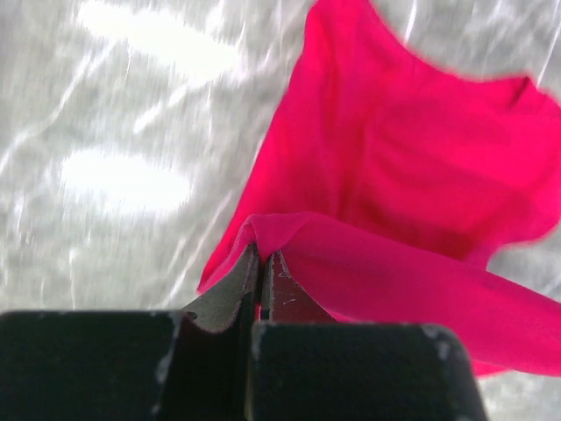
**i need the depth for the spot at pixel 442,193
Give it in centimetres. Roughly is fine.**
26 cm.

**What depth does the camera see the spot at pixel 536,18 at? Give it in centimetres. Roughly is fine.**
23 cm.

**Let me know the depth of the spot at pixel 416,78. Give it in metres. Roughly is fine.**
0.23 m.

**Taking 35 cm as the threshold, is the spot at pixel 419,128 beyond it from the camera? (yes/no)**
No.

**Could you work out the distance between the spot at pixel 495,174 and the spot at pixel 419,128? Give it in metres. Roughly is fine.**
0.07 m.

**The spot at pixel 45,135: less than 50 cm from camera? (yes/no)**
Yes.

